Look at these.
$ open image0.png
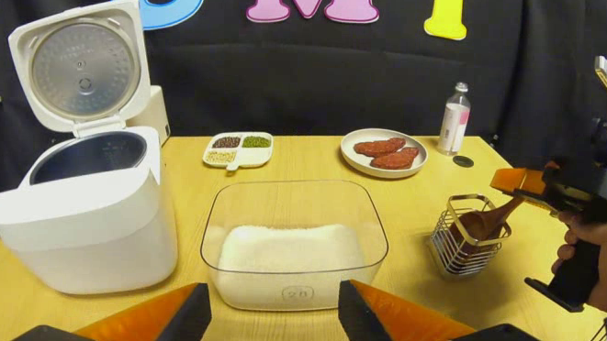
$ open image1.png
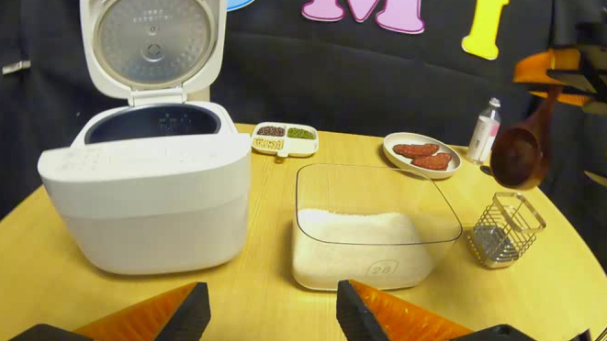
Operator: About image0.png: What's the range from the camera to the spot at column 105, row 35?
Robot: 0.338m
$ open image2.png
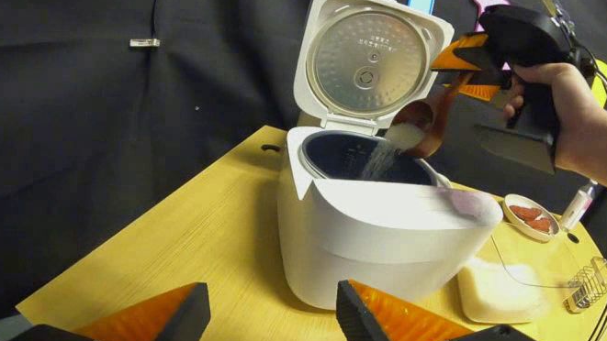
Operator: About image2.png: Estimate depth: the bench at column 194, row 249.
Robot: 0.368m
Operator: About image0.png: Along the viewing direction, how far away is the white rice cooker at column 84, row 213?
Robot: 0.216m
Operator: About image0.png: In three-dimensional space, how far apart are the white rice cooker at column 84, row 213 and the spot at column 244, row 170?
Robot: 0.413m
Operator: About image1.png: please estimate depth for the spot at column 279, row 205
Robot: 0.489m
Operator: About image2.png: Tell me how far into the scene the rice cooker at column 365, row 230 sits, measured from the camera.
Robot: 0.233m
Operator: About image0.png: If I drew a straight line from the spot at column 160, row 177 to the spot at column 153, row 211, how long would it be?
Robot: 0.074m
